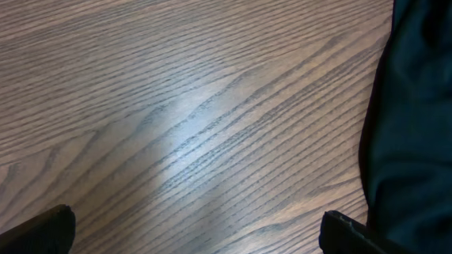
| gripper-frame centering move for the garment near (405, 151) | right by 190 millimetres and down by 49 millimetres |
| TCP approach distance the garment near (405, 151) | 130 millimetres |
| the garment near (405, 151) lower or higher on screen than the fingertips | higher |
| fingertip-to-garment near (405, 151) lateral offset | right by 190 millimetres |
